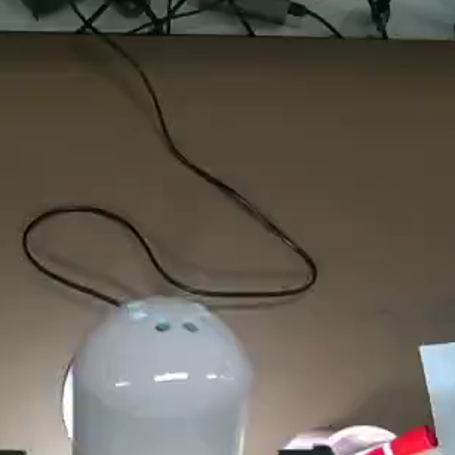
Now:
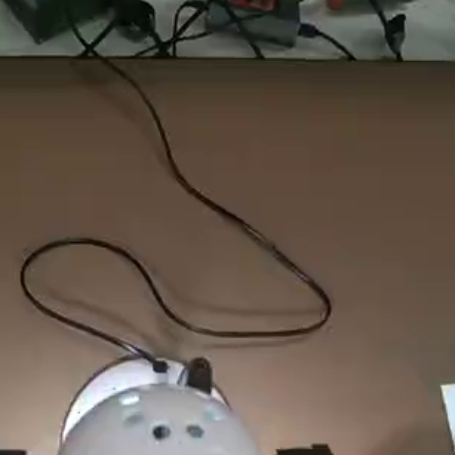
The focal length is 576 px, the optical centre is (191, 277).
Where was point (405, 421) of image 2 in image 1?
[385, 379]
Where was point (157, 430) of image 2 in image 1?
[159, 326]
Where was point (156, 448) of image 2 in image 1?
[157, 340]
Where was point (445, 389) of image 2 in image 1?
[422, 349]
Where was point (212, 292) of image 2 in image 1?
[205, 258]
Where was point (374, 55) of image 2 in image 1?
[360, 33]
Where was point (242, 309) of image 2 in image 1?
[233, 273]
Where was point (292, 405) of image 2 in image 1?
[280, 363]
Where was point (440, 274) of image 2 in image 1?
[420, 243]
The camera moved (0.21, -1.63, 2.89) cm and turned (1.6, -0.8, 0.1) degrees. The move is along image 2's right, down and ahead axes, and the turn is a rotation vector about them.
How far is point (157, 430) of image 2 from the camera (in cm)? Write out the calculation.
In image 1: (159, 326)
Lens distortion: small
With the camera's turn undone = (159, 326) rotated by (-1.6, 0.8, -0.1) degrees = (167, 342)
Disparity in y = 342 - 430 = -88 px
Pixels from centre = 342 - 277 = 65 px
Depth = (focal length × move down - pixels from centre × move ahead) / disparity = (576 × (-1.63) - 65 × 2.89) / (-88) = (-938.88 - 187.85) / (-88) = -1126.73 / (-88) = 12.8 cm
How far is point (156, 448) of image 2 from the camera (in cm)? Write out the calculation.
In image 1: (157, 340)
Lens distortion: small
With the camera's turn undone = (157, 340) rotated by (-1.6, 0.8, -0.1) degrees = (165, 356)
Disparity in y = 356 - 448 = -92 px
Pixels from centre = 356 - 277 = 79 px
Depth = (focal length × move down - pixels from centre × move ahead) / disparity = (576 × (-1.63) - 79 × 2.89) / (-92) = (-938.88 - 228.31) / (-92) = -1167.19 / (-92) = 12.7 cm
